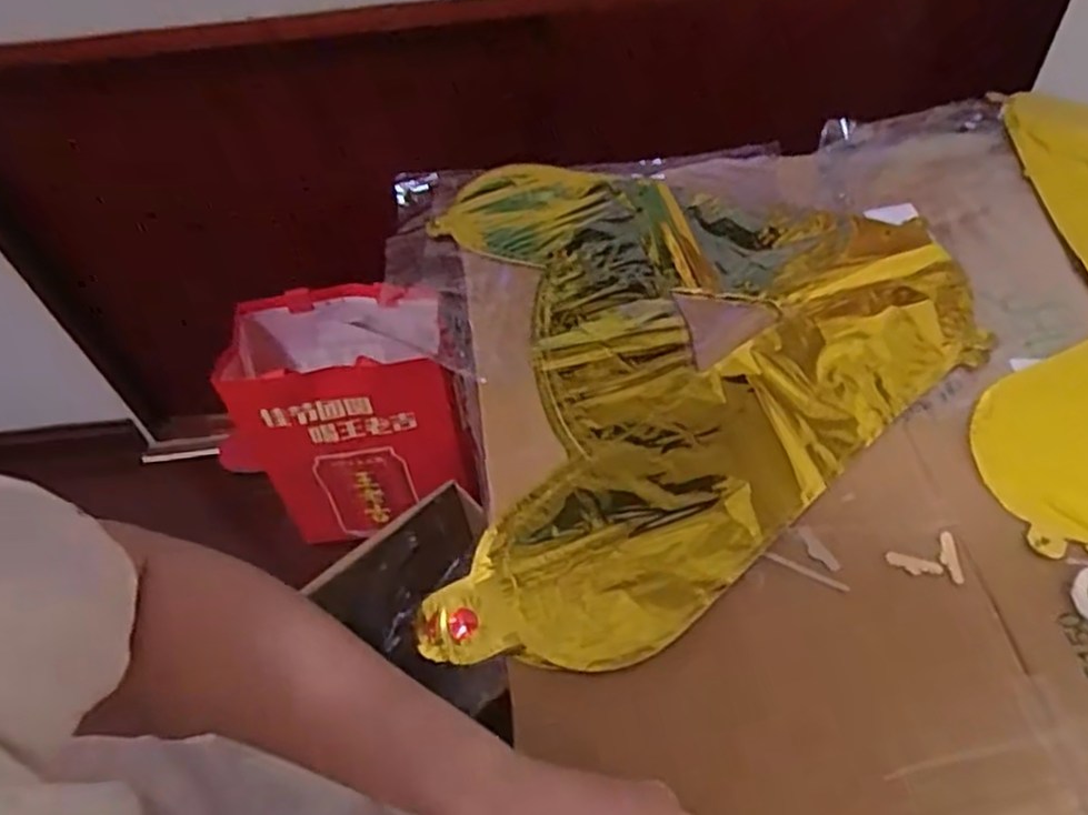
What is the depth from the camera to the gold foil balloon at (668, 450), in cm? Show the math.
Edge pixels: (433, 235), (935, 239)
Real size parallel to the image plane: about 32.0 cm
Size in the image = sqrt((935 - 433)^2 + (239 - 235)^2) = 502 px
Focal length: about 820 px
Distance from the camera = focal length * real size / size in the image = 820 * 32.0 / 502 = 52.3 cm
